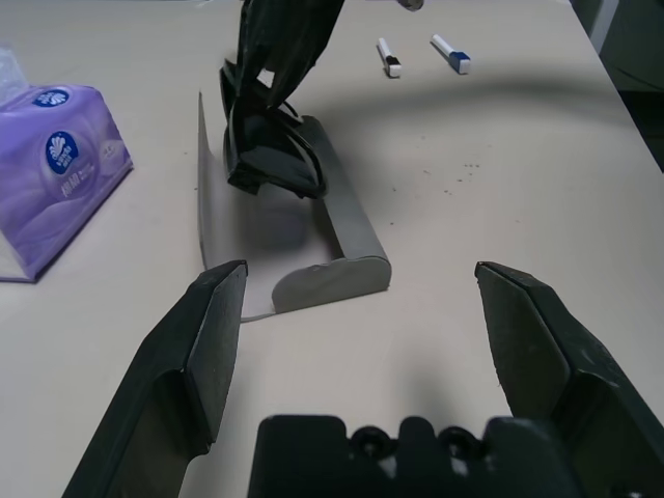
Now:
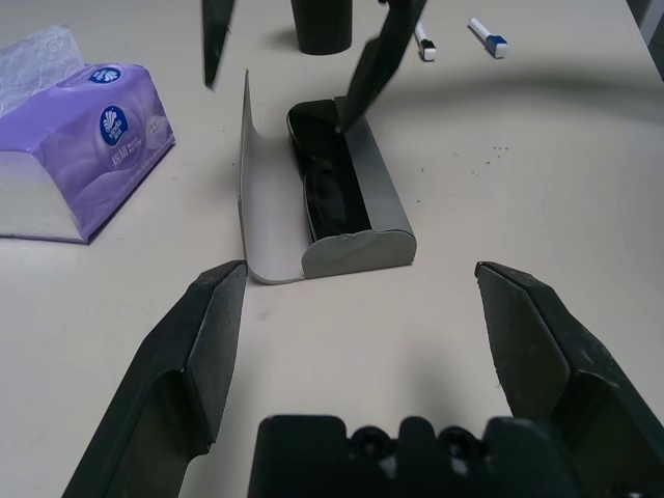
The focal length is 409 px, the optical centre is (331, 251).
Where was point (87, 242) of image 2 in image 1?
[34, 280]
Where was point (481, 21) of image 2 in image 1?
[444, 37]
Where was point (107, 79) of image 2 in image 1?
[54, 102]
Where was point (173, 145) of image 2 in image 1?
[131, 170]
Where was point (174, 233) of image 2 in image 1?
[133, 267]
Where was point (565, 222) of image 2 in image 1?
[540, 240]
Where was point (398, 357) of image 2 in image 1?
[379, 396]
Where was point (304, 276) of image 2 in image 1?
[275, 311]
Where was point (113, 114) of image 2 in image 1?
[61, 140]
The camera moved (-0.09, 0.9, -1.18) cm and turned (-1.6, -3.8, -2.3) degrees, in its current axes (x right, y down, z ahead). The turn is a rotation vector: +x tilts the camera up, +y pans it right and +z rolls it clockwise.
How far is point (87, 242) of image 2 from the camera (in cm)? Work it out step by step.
In image 1: (34, 280)
Lens distortion: small
Without the rotation = (34, 280) rotated by (1.6, 3.8, 2.3) degrees = (73, 257)
Parallax in y = 257 - 242 = 15 px
Pixels from centre = 257 - 251 = 6 px
Depth = (focal length * move down - pixels from centre * move ahead) / parallax = (409 * 0.9 - 6 * (-1.18)) / 15 = (368.1 - (-7.08)) / 15 = 375.18 / 15 = 25.0 cm
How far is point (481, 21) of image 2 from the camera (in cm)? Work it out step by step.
In image 1: (444, 37)
Lens distortion: small
Without the rotation = (444, 37) rotated by (1.6, 3.8, 2.3) degrees = (485, 23)
Parallax in x = 485 - 481 = 4 px, too small to triangulate
Depth ≈ 49.6 cm
